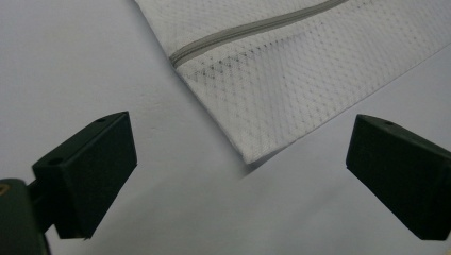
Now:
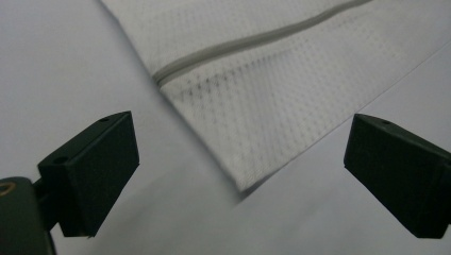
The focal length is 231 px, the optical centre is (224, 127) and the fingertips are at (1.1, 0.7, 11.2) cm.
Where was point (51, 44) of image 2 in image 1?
[77, 28]
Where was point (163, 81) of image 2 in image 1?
[178, 62]
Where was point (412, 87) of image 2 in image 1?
[432, 71]
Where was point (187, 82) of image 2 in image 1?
[201, 63]
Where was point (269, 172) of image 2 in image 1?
[275, 149]
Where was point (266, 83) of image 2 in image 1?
[277, 65]
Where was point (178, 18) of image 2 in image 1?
[194, 3]
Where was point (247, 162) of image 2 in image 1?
[254, 137]
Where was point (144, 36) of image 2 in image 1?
[162, 20]
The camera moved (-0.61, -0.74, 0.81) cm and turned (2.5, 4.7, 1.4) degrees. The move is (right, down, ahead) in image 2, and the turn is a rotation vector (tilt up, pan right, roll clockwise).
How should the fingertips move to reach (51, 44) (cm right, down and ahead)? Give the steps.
Match in image 1: (77, 28)
Lens distortion: small
Without the rotation = (77, 28) rotated by (-2.5, -4.7, -1.4) degrees = (49, 38)
Disparity in y = 38 − 44 = -6 px, too small to triangulate
Depth by eye ≈ 16.7 cm
Right of the camera = (x − centre x) × depth ÷ focal length = (51 − 224) × 16.7 ÷ 231 = -12.5 cm
Down from the camera = (y − centre y) × depth ÷ focal length = (44 − 127) × 16.7 ÷ 231 = -6.0 cm
Offset = (right, down, depth) − fingertips = (-12.5, -6.0, 16.7) − (1.1, 0.7, 11.2) = (-13.6, -6.7, 5.5) cm
Would closing now pinch that exact spot? no
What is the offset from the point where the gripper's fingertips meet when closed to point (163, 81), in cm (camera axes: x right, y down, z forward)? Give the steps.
Match in image 1: (178, 62)
Lens distortion: small
Without the rotation = (178, 62) rotated by (-2.5, -4.7, -1.4) degrees = (157, 73)
Disparity in y = 73 − 81 = -8 px, too small to triangulate
Depth by eye ≈ 15.4 cm
Right of the camera = (x − centre x) × depth ÷ focal length = (163 − 224) × 15.4 ÷ 231 = -4.1 cm
Down from the camera = (y − centre y) × depth ÷ focal length = (81 − 127) × 15.4 ÷ 231 = -3.1 cm
Offset = (right, down, depth) − fingertips = (-4.1, -3.1, 15.4) − (1.1, 0.7, 11.2) = (-5.2, -3.8, 4.2) cm
Would closing now pinch that exact spot? no
